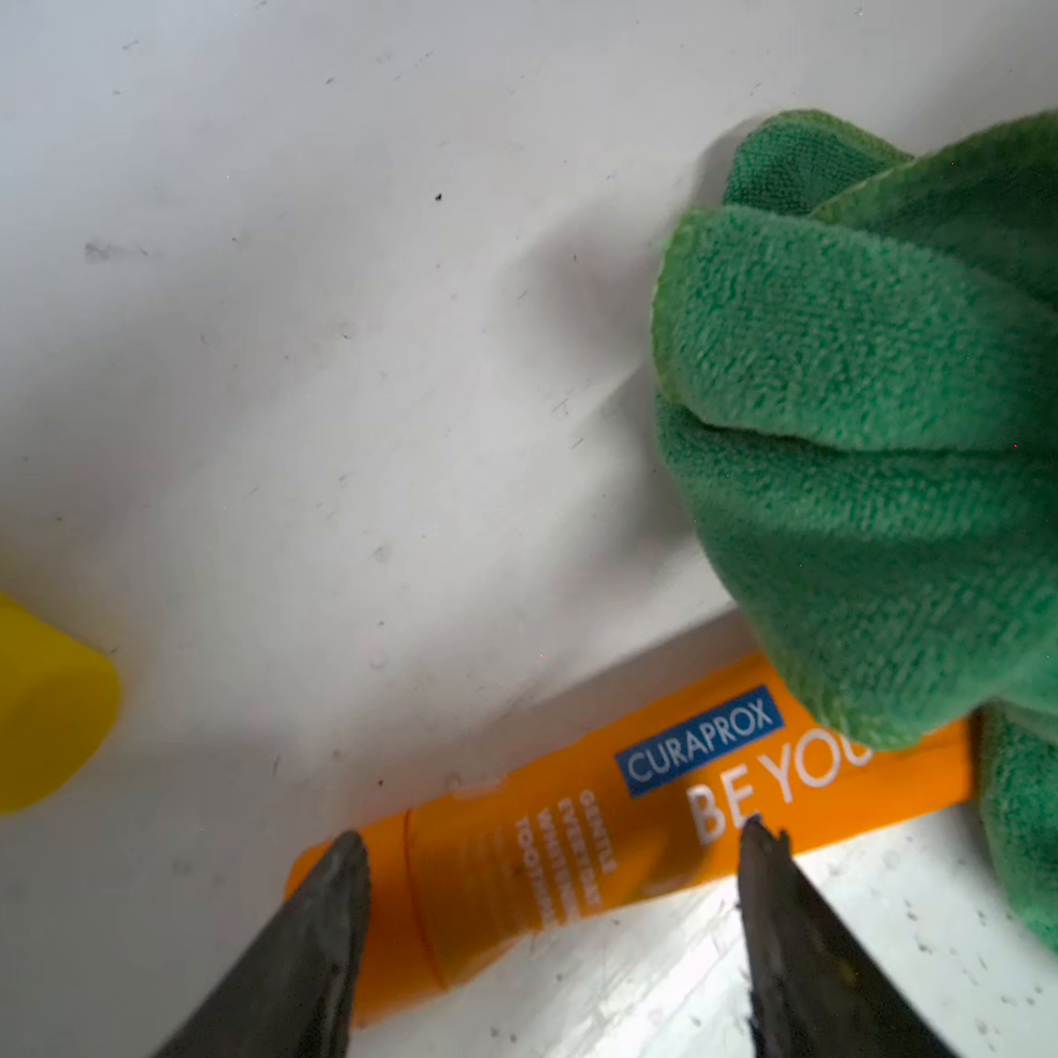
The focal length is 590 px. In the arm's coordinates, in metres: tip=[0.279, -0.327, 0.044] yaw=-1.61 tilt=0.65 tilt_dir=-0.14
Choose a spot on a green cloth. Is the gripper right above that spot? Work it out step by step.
Green cloth: pixel (895, 439)
Going straight down, the gripper lands at: (544, 827)
Offset right in the picture ≈ 0.044 m
Offset up in the picture ≈ 0.056 m
Picture right, in the arm's axes = (cos(yaw), sin(yaw)) = (cos(-1.61), sin(-1.61)) = (-0.039, -0.999)
Picture up, in the arm's axes = (-sin(yaw), cos(yaw)) = (0.999, -0.039)
Move = offset right * picture right + offset up * picture up = 0.044 * (-0.039, -0.999) + 0.056 * (0.999, -0.039) = (0.054, -0.046) m
New position = tip + move = (0.279, -0.327) + (0.054, -0.046) = (0.333, -0.373) m
Distance to move = sqrt(0.054^2 + (-0.046)^2) = 0.071 m
Lined up (within 0.02 m)? 0.071 >= 0.02, so no
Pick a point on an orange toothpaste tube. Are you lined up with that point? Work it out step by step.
Orange toothpaste tube: pixel (630, 819)
Going straight down, the gripper lands at: (544, 827)
Offset right in the picture ≈ 0.016 m
Offset up in the picture ≈ 0.001 m
Picture right, in the arm's axes = (cos(yaw), sin(yaw)) = (cos(-1.61), sin(-1.61)) = (-0.039, -0.999)
Picture up, in the arm's axes = (-sin(yaw), cos(yaw)) = (0.999, -0.039)
Move = offset right * picture right + offset up * picture up = 0.016 * (-0.039, -0.999) + 0.001 * (0.999, -0.039) = (0.000, -0.016) m
New position = tip + move = (0.279, -0.327) + (0.000, -0.016) = (0.279, -0.343) m
Distance to move = sqrt(0.000^2 + (-0.016)^2) = 0.016 m
Lined up (within 0.02 m)? 0.016 < 0.02, so yes
